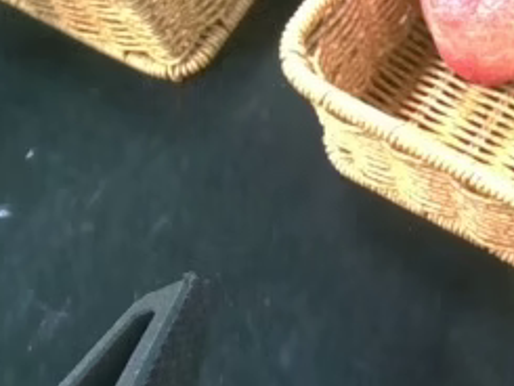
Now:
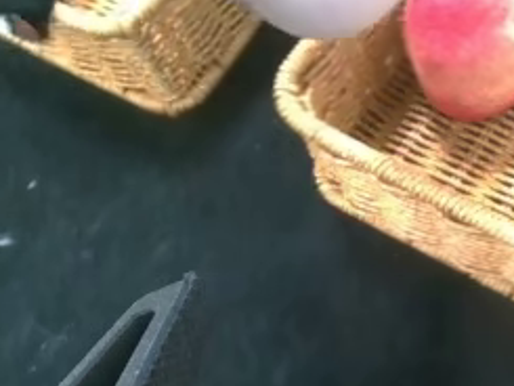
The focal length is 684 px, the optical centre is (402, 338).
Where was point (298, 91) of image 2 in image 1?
[306, 52]
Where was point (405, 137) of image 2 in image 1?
[420, 102]
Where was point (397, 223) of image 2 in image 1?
[411, 194]
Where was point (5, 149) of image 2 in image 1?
[2, 117]
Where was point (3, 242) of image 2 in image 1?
[0, 213]
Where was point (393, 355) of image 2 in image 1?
[406, 334]
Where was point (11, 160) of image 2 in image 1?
[9, 128]
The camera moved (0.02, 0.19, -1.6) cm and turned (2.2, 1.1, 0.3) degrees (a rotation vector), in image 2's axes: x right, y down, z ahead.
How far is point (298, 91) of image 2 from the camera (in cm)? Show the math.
Same point in image 1: (306, 52)
Lens distortion: small
With the camera's turn undone = (306, 52) rotated by (-2.2, -1.1, -0.3) degrees = (293, 82)
Shift in y = 82 - 91 = -9 px, too small to triangulate
Depth ~ 29.2 cm
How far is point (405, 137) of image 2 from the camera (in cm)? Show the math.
Same point in image 1: (420, 102)
Lens distortion: small
With the camera's turn undone = (420, 102) rotated by (-2.2, -1.1, -0.3) degrees = (406, 131)
Shift in y = 131 - 137 = -6 px, too small to triangulate
Depth ~ 34.7 cm
